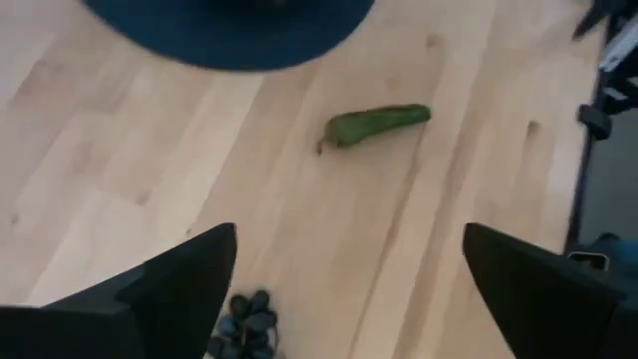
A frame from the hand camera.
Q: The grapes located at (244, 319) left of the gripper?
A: Yep
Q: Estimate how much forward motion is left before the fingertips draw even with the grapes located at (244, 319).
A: 5.1 in more.
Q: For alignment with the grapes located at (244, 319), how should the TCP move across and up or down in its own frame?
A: It's 3.1 in left and 6.1 in down.
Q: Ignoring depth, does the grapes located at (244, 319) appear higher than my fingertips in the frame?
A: Nope.
